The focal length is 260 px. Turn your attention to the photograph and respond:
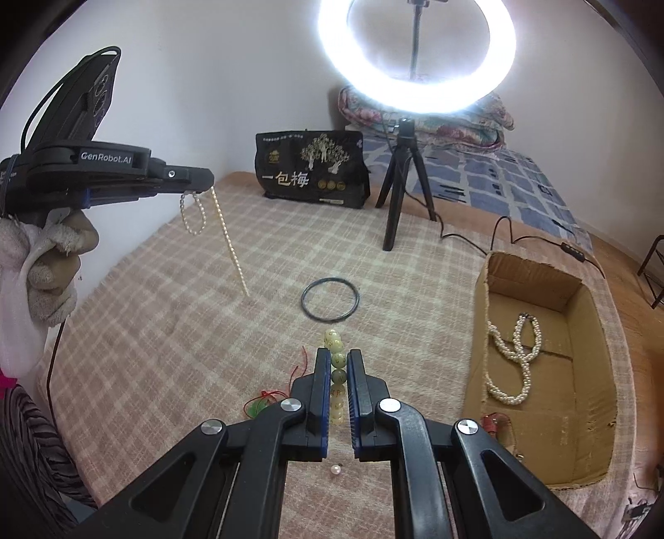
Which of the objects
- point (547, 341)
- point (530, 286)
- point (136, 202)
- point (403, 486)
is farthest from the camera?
point (136, 202)

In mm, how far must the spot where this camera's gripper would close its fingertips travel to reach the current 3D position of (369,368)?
130

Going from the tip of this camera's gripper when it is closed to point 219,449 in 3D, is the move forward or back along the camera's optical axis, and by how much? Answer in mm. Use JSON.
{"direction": "back", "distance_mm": 76}

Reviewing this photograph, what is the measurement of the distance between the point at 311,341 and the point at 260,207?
1.116 feet

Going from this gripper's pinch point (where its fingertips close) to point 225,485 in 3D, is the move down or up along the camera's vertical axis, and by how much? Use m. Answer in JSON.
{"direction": "down", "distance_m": 0.017}

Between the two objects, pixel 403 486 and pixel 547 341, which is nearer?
pixel 403 486

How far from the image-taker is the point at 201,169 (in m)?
0.159

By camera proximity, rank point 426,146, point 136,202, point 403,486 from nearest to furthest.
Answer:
1. point 403,486
2. point 136,202
3. point 426,146

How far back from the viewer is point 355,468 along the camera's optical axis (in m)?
0.178

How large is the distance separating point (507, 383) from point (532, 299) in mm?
139

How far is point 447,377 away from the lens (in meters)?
0.230

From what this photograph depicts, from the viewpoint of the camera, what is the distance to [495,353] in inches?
9.32

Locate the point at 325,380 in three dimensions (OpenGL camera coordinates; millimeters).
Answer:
(-3, -34, -91)

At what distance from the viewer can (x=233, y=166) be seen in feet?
2.074

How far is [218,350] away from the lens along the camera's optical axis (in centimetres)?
26.7

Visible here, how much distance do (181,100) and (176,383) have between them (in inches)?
23.07

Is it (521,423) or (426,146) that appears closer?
(521,423)

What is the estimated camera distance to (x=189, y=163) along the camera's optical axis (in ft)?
1.640

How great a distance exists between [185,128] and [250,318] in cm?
50.2

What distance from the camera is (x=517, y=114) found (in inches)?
34.95

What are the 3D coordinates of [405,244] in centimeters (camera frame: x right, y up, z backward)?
(11.2, 6.9, -38.6)

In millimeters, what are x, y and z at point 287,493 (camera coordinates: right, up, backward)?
(-39, -174, -162)

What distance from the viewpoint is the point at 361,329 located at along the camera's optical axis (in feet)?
0.918

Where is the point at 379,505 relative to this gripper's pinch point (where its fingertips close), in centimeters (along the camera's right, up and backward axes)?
(3.7, -14.2, -2.2)

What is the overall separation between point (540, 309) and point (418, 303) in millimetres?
186

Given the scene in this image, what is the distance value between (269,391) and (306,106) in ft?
3.244
